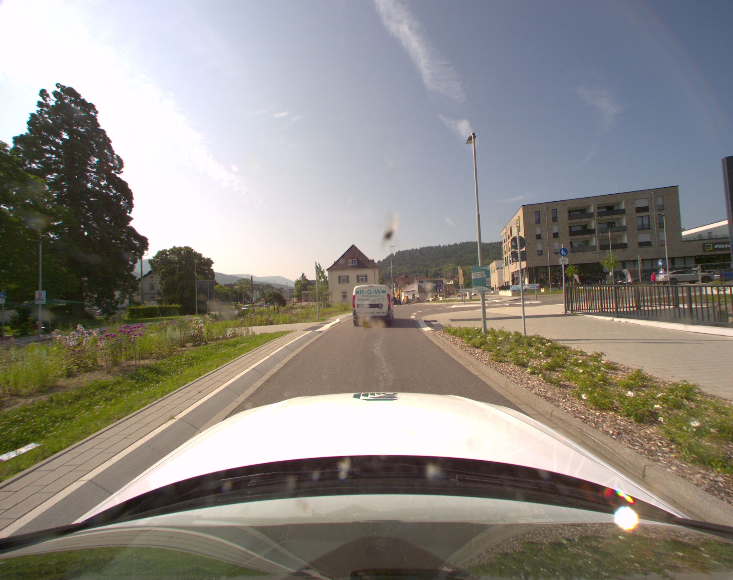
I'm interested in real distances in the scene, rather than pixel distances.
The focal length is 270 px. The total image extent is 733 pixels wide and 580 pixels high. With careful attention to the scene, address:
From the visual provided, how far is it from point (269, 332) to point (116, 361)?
4.98m

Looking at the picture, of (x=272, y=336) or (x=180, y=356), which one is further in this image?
(x=272, y=336)

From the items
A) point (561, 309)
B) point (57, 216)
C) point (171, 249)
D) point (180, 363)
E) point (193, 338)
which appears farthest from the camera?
point (171, 249)

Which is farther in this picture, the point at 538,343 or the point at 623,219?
the point at 623,219

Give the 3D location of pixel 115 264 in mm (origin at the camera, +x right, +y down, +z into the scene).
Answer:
(-33230, -3109, 35530)

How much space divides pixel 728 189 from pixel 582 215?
39.0m

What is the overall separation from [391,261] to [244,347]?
31.0 metres

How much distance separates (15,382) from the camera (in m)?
4.71

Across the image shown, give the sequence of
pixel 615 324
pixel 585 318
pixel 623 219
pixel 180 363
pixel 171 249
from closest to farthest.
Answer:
pixel 180 363
pixel 615 324
pixel 585 318
pixel 623 219
pixel 171 249

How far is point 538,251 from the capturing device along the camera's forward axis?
53.1 meters

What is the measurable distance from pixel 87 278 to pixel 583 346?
47.5 metres

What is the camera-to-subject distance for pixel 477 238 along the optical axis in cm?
865

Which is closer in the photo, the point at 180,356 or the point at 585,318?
the point at 180,356

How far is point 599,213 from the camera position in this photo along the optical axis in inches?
1981

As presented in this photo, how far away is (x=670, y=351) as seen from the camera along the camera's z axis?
597cm

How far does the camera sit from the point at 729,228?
1697 cm

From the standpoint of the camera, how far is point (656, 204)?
4794cm

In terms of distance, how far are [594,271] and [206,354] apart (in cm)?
6510

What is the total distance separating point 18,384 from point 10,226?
1272 inches

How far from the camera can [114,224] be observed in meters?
35.9

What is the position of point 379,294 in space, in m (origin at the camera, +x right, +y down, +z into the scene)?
(0.33, 0.24, 11.76)

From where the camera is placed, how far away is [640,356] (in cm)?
578

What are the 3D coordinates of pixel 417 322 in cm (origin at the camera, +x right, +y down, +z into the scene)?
(225, 164, 1347)
